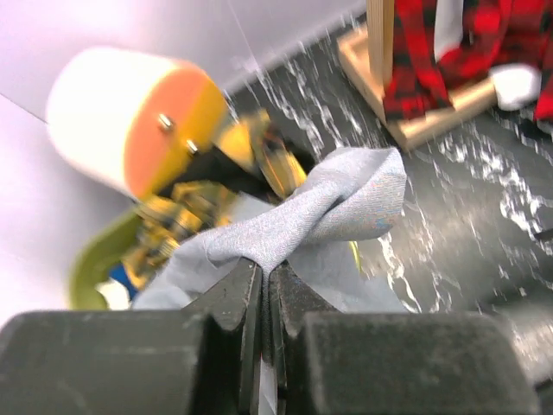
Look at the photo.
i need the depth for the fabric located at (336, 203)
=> The fabric located at (336, 203) sits about 137 millimeters away.
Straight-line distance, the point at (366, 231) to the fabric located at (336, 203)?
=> Straight line: 18 millimeters.
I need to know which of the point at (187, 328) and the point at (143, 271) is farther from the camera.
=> Looks like the point at (143, 271).
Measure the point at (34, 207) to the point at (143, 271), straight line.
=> Around 194 millimeters, point to point.
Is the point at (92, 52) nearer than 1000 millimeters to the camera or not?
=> yep
